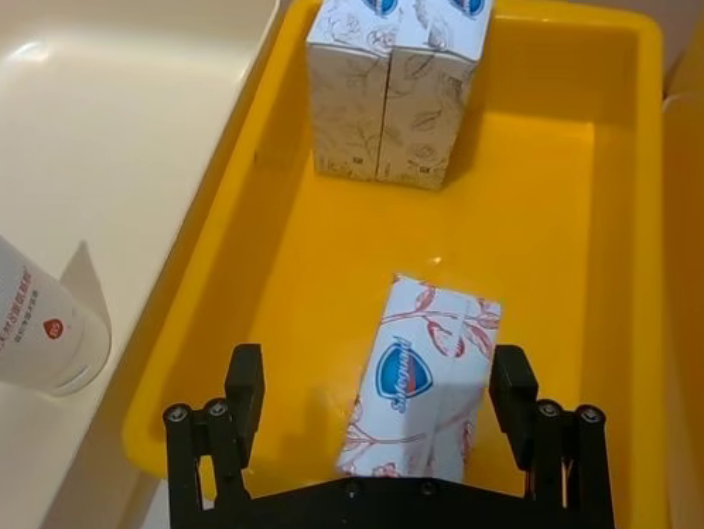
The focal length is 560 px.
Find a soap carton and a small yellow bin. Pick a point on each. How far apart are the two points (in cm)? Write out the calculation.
Soap carton: pixel (437, 47), depth ~ 21.7 cm
Small yellow bin: pixel (542, 224), depth ~ 29.1 cm
Difference across the image ~ 9.4 cm
Depth difference = 29.1 - 21.7 = 7.4 cm
Distance = sqrt(difference across the image**2 + depth difference**2) = sqrt(9.4**2 + 7.4**2) = 12.0 cm
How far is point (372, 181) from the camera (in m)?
0.31
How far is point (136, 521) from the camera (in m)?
0.25
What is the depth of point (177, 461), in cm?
13.8
